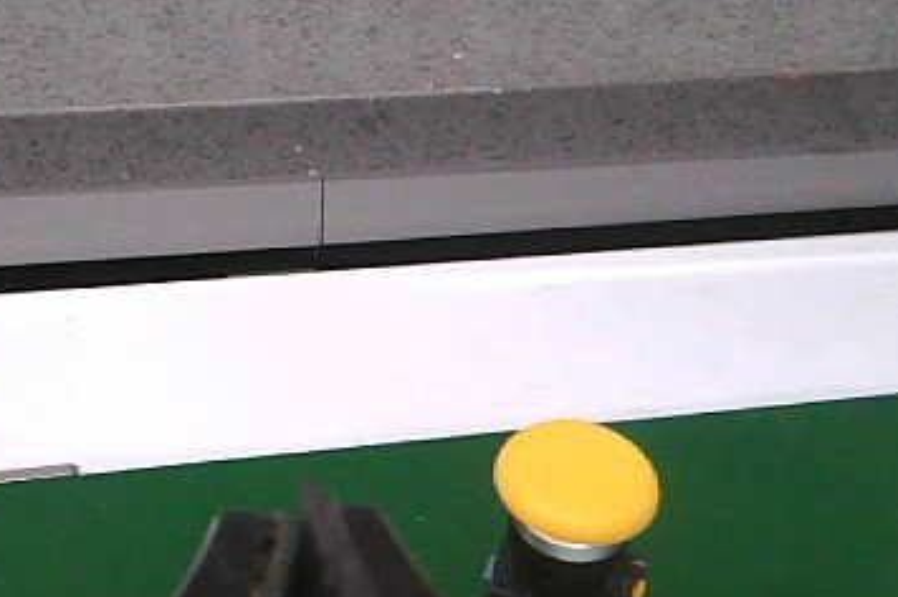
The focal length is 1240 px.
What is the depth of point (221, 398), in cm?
52.7
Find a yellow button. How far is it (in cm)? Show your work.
Pixel: (578, 481)
Edge pixels: (497, 483), (658, 483)
Apparent span = 658 - 497 = 161 px
Physical span: about 4.0 cm
Depth = focal length * physical span / apparent span = 1240 * 4.0 / 161 = 30.8 cm
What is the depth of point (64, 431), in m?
0.51
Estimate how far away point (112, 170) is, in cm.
54.7
